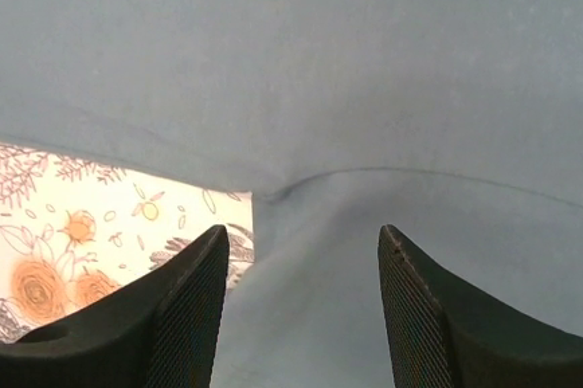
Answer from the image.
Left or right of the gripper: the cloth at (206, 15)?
Left, that's it.
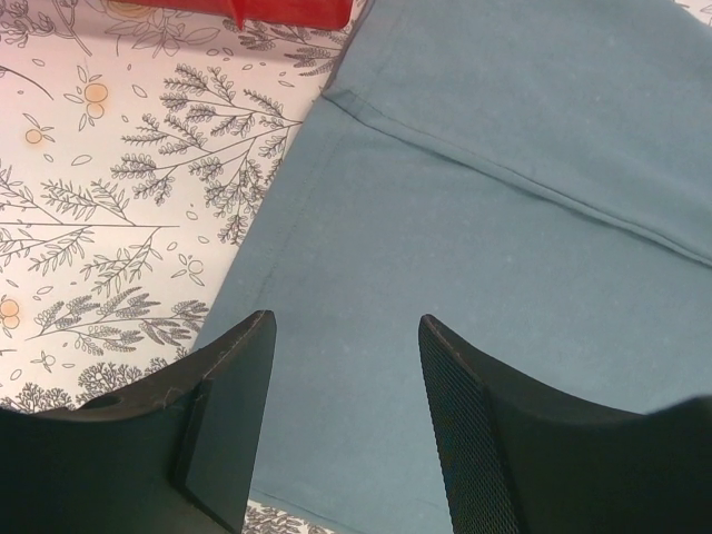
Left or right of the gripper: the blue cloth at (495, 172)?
Right, that's it.
